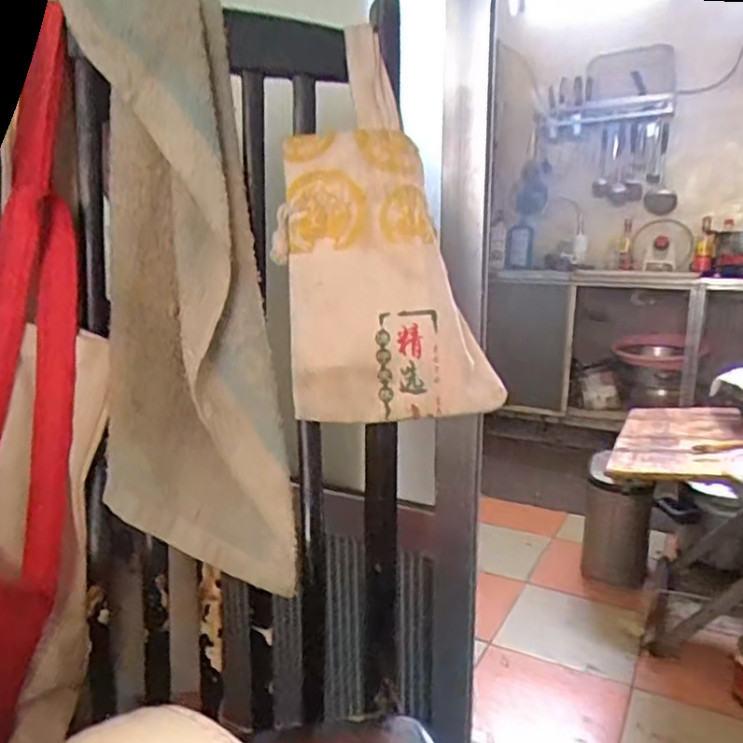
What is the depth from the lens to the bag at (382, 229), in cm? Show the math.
Edges: (351, 25), (493, 411)
True size across the view ≈ 34.6 cm
Size in pixels = √((493 − 351)² + (411 − 25)²) = 411 px
Focal length ≈ 670 px
Distance = focal length × true size / size in pixels = 670 × 34.6 / 411 = 56.4 cm
